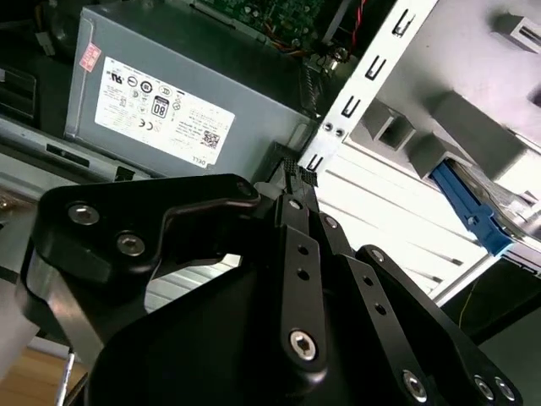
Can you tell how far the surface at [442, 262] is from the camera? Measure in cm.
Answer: about 46.2 centimeters
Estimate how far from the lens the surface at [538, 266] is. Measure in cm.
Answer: about 25.2 centimeters
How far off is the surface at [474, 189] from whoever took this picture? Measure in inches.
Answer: about 11.4 inches
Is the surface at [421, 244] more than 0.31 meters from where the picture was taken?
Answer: yes
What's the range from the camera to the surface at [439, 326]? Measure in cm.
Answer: about 9.2 centimeters
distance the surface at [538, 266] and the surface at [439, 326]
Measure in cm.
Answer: about 22.4 centimeters
